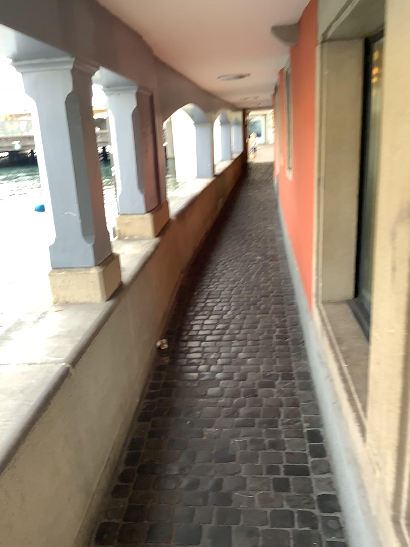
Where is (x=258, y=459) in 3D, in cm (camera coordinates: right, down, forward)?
(25, 89, 212)

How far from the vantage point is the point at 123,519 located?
1848 millimetres

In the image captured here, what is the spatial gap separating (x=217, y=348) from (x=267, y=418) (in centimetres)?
88

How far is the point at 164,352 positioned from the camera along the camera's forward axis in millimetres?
3215

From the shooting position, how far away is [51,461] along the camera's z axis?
4.80 ft

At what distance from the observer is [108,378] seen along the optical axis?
2125 mm

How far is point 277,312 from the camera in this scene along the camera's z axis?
3.77 metres

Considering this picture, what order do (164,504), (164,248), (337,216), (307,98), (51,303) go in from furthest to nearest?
(164,248) → (307,98) → (337,216) → (51,303) → (164,504)

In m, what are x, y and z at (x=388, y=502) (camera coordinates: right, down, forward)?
(0.49, 0.62, 1.21)

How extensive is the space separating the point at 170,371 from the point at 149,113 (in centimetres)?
204

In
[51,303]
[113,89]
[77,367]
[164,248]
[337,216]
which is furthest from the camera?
[164,248]

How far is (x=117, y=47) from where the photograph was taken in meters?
2.66

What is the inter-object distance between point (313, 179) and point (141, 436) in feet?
5.51

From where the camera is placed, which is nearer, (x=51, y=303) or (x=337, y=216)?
(x=51, y=303)

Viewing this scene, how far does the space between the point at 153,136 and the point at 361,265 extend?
6.61ft

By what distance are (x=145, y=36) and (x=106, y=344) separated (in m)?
2.21

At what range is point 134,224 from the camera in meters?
3.50

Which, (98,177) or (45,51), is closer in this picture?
(45,51)

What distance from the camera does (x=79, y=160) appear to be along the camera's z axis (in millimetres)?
2137

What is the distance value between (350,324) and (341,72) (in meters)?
1.25

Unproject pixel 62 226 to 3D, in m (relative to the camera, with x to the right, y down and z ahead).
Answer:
(-0.69, -0.20, 2.20)

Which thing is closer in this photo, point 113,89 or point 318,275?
point 318,275

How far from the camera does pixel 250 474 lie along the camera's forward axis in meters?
2.03
